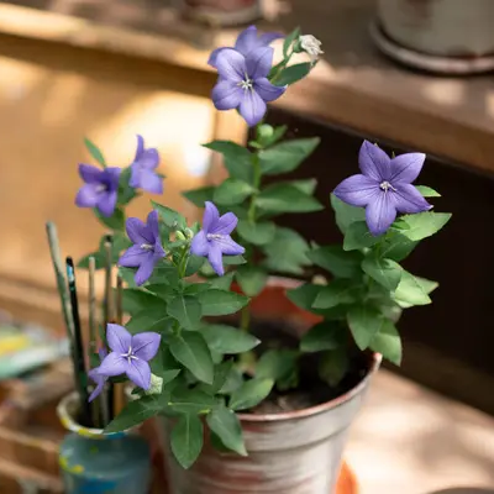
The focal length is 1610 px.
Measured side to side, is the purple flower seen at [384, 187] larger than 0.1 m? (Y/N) N
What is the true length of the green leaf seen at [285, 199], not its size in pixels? The maximum extent of the green leaf seen at [285, 199] is roughly 0.05 m.
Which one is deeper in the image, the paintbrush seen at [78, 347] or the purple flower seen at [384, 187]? Out of the purple flower seen at [384, 187] and the paintbrush seen at [78, 347], the one further from the camera is the paintbrush.
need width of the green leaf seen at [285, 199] Width-wise, the green leaf seen at [285, 199] comes in at 0.02 m.
